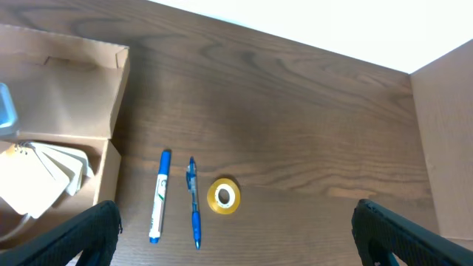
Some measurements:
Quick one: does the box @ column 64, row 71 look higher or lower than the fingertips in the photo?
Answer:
higher
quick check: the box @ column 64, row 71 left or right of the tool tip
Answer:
left
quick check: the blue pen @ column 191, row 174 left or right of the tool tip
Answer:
left
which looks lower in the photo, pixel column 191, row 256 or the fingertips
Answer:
pixel column 191, row 256
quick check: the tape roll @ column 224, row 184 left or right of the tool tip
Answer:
left
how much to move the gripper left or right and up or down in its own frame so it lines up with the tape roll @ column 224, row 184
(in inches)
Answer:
0.7 inches to the left, 7.0 inches down
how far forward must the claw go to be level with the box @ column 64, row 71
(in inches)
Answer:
10.4 inches
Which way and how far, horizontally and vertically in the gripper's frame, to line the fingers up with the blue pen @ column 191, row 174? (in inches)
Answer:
2.9 inches to the left, 6.4 inches down
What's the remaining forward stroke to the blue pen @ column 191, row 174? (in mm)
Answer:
265 millimetres
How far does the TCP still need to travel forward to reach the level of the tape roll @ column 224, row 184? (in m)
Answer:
0.259 metres
